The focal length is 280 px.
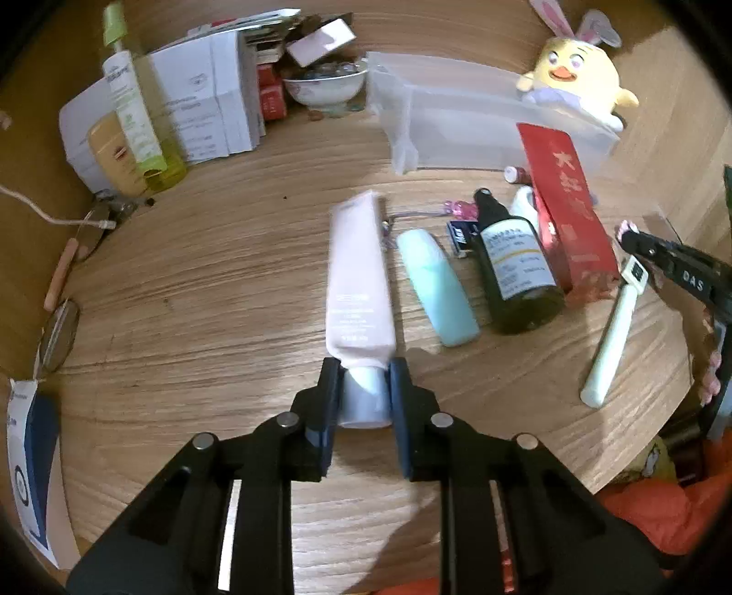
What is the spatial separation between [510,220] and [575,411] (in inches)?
4.43

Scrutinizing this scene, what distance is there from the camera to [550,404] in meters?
0.118

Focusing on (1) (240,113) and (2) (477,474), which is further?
(1) (240,113)

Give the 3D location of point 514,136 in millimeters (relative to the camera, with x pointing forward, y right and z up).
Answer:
(190, 129, 138)

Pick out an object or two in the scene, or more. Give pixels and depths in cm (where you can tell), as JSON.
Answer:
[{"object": "wooden desk", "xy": [206, 298], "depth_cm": 15.3}, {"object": "mint tube", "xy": [435, 284], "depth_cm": 14.2}, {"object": "dark bottle", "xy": [517, 270], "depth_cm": 11.7}, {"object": "red tea pouch", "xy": [567, 215], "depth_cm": 14.2}, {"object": "white stick", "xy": [609, 339]}, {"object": "pale pink tube", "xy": [359, 275], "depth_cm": 14.7}]

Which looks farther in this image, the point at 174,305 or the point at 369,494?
the point at 174,305

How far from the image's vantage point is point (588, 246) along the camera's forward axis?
13.5cm

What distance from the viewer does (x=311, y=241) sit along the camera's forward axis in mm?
176

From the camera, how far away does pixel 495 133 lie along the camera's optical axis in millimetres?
187

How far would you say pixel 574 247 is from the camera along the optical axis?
0.134m

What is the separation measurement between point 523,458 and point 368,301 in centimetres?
10.0

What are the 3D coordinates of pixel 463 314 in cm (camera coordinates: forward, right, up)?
(13.4, 4.9, -0.9)

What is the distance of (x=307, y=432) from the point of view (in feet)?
0.239

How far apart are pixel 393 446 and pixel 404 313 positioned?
0.224 ft

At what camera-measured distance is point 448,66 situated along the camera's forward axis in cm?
24.7

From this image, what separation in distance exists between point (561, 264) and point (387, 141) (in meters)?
0.197

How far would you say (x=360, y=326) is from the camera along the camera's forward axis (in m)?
0.129

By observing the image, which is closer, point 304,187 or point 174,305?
point 174,305
